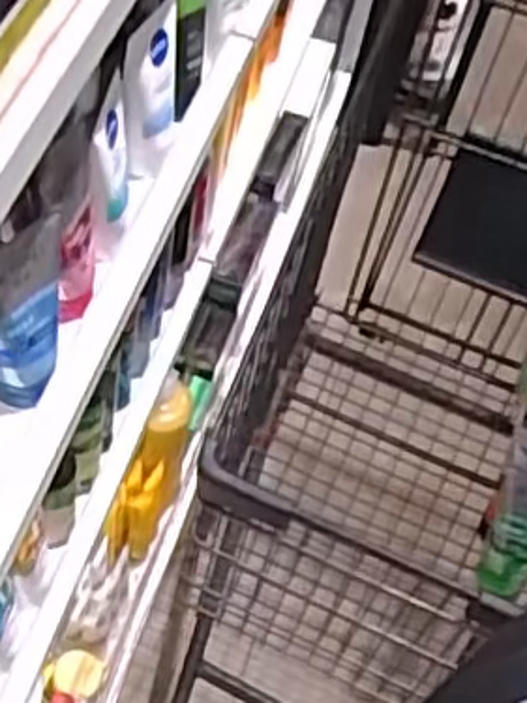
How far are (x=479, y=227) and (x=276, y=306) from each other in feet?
1.145

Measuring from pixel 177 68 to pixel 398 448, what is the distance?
54.8 cm

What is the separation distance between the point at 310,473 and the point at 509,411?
310mm

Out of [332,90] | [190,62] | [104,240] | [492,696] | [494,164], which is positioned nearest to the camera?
[492,696]

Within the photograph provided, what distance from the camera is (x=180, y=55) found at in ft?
2.954

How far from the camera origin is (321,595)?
1035 millimetres

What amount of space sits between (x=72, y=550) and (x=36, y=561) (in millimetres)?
85

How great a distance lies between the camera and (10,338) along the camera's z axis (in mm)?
684

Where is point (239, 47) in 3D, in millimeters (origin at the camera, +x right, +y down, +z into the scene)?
(-26, -293, 1075)

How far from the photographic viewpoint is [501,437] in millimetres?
1297

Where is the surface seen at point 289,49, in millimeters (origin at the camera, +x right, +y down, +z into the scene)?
(41, -521, 1936)

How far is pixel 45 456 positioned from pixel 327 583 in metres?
0.312

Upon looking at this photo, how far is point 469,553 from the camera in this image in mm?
1142

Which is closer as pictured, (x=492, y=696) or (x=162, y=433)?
(x=492, y=696)

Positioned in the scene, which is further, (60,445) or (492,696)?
(60,445)

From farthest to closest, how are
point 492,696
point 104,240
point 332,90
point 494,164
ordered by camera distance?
point 332,90 → point 494,164 → point 104,240 → point 492,696

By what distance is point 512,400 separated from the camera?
1347mm

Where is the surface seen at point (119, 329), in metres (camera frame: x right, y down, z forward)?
(-0.137, -0.021, 1.008)

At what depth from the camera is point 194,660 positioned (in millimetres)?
1268

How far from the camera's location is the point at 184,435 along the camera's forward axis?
1.350 metres

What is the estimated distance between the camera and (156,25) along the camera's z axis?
2.793 ft

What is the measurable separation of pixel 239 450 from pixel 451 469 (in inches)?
10.00

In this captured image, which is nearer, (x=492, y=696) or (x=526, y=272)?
(x=492, y=696)
